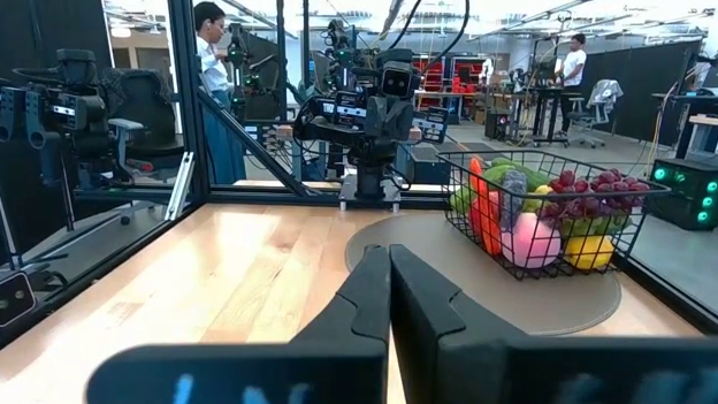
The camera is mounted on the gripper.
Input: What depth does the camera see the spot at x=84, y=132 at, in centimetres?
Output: The camera is 68.0 cm from the spot at x=84, y=132.
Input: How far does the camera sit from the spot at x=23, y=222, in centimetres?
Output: Approximately 190.7 cm.
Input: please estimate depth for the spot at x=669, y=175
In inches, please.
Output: Estimated at 125.9 in.
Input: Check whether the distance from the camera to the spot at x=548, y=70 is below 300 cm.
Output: nope
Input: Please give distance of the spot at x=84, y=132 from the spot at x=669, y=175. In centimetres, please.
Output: Somewhere around 407.2 cm.
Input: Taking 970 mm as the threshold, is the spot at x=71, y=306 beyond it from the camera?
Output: nope
